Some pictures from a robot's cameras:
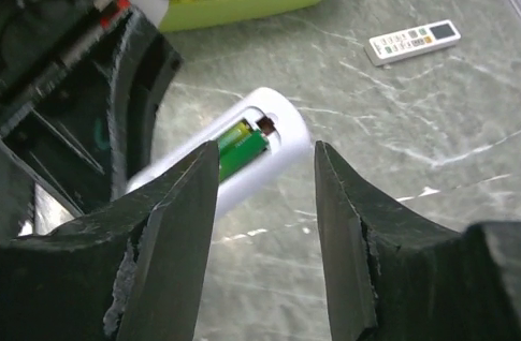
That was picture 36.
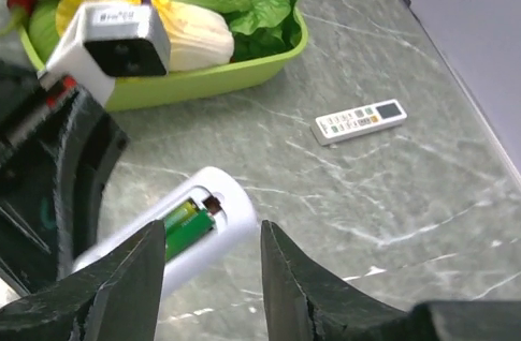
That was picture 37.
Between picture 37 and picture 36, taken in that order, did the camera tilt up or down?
down

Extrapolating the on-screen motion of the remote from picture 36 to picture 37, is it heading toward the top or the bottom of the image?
the bottom

